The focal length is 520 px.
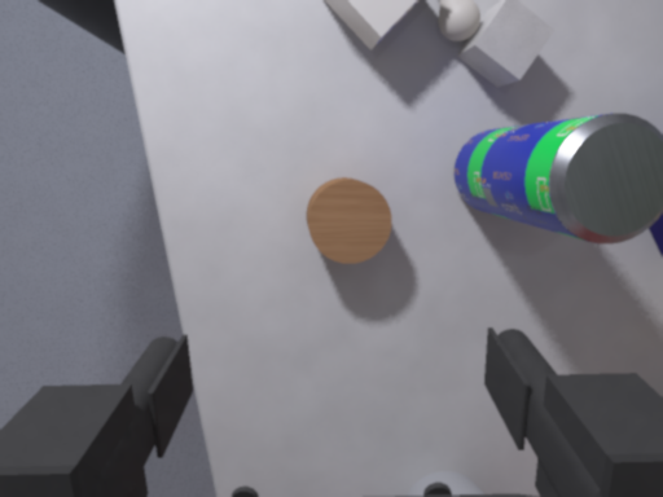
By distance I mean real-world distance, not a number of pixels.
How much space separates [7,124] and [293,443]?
1.022 metres

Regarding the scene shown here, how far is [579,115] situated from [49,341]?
1160 millimetres

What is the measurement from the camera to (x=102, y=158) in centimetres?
109.2

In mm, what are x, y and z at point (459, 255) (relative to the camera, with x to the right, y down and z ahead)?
(85, 5, 349)

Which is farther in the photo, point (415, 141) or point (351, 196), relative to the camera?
point (415, 141)

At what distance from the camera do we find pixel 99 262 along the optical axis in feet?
3.701

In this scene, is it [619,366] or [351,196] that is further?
[619,366]

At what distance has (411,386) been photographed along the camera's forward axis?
362 millimetres

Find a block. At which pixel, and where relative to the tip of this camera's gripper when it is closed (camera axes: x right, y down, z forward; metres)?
(505, 43), offset (0.096, -0.151, 0.129)

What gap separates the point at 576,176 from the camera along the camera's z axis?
0.680 ft

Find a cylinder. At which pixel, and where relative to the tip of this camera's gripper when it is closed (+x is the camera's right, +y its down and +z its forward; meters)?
[348, 220], offset (0.008, -0.051, 0.136)

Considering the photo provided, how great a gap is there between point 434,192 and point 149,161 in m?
0.181

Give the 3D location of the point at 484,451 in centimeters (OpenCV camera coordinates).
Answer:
(11.0, 14.5, 37.6)

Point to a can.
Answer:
[569, 175]

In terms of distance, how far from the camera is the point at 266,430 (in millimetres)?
359

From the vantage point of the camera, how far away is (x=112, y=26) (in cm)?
51.2

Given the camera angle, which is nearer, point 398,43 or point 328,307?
point 398,43

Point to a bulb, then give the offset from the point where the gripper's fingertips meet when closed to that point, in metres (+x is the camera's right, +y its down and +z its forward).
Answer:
(459,18), offset (0.071, -0.167, 0.134)

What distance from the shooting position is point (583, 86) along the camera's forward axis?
33.6 cm

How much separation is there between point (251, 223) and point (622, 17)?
26.8 cm

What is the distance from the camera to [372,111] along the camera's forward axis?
12.91 inches
